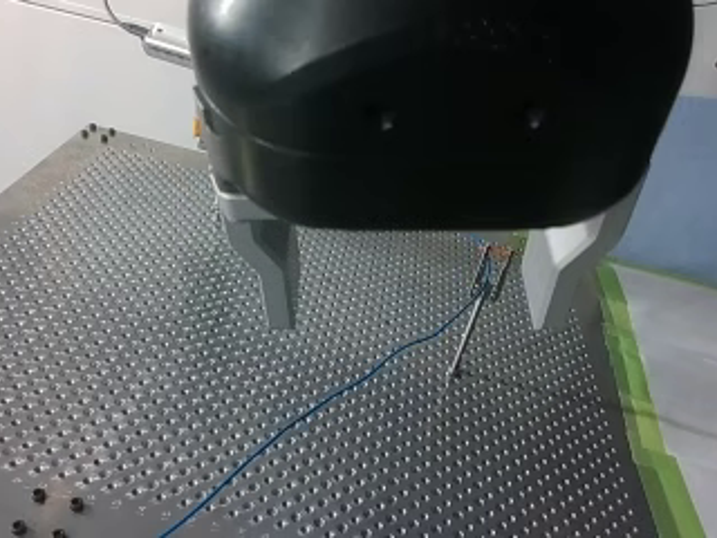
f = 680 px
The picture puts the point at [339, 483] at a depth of 59.8 centimetres.
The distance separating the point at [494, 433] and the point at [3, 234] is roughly 59.9 centimetres.
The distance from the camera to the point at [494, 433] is 69.4 centimetres.
